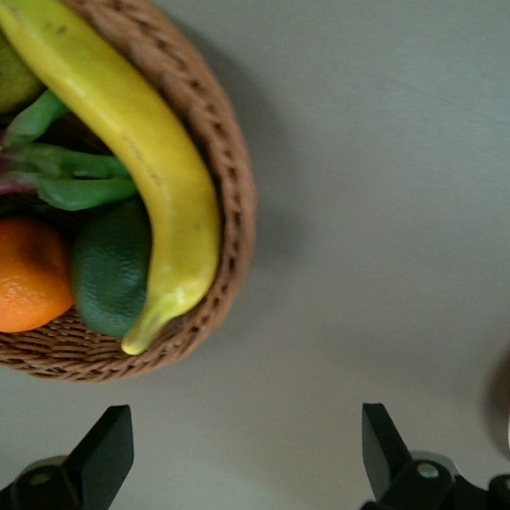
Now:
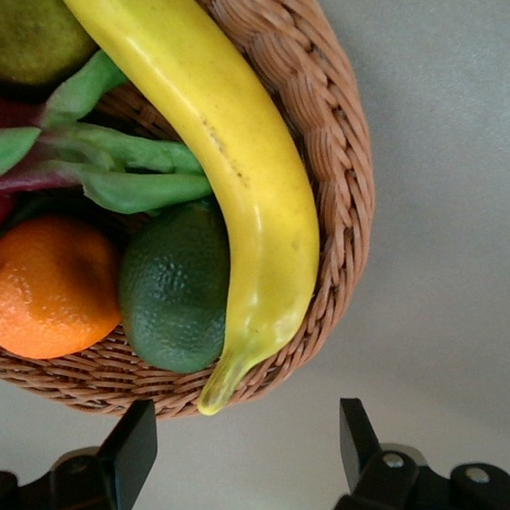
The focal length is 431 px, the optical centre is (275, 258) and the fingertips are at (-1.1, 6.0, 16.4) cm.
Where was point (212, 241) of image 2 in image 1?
[139, 228]
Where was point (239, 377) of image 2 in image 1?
[156, 326]
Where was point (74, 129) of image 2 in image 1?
[31, 147]
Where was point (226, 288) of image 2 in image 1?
[149, 262]
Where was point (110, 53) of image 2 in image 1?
[53, 90]
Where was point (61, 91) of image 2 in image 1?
[19, 119]
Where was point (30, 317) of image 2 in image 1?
out of view
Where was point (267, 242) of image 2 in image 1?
[176, 225]
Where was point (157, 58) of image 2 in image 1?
[88, 93]
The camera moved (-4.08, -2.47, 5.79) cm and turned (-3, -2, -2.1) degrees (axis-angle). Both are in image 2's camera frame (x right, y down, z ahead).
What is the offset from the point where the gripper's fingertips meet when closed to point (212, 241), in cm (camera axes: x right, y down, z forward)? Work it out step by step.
In image 1: (139, 228)
Lens distortion: small
Corrected for the turn = (139, 228) rotated by (3, 2, 2.1) degrees = (156, 201)
Disparity in x = 156 - 212 = -56 px
Pixels from centre = 156 - 275 = -119 px
Depth = (focal length * move right - pixels from centre * move ahead) / disparity = (431 * (-4.08) - (-119) * 5.79) / (-56) = (-1758.48 - (-689.01)) / (-56) = -1069.47 / (-56) = 19.1 cm
Right of the camera = (x - centre x) * depth / focal length = (212 - 275) * 19.1 / 431 = -2.8 cm
Down from the camera = (y - centre y) * depth / focal length = (241 - 258) * 19.1 / 431 = -0.8 cm
Offset = (right, down, depth) - fingertips = (-2.8, -0.8, 19.1) - (-1.1, 6.0, 16.4) = (-1.7, -6.8, 2.7) cm
Between the fingers? no
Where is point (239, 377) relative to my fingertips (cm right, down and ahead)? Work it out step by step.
In image 1: (156, 326)
Lens distortion: small
Corrected for the turn = (156, 326) rotated by (3, 2, 2.1) degrees = (171, 298)
Disparity in y = 298 - 377 = -79 px
Pixels from centre = 298 - 258 = 40 px
Depth = (focal length * move down - pixels from centre * move ahead) / disparity = (431 * (-2.47) - 40 * 5.79) / (-79) = (-1064.57 - 231.6) / (-79) = -1296.17 / (-79) = 16.4 cm
Right of the camera = (x - centre x) * depth / focal length = (239 - 275) * 16.4 / 431 = -1.4 cm
Down from the camera = (y - centre y) * depth / focal length = (377 - 258) * 16.4 / 431 = 4.5 cm
Offset = (right, down, depth) - fingertips = (-1.4, 4.5, 16.4) - (-1.1, 6.0, 16.4) = (-0.3, -1.5, 0.0) cm
Between the fingers? maybe
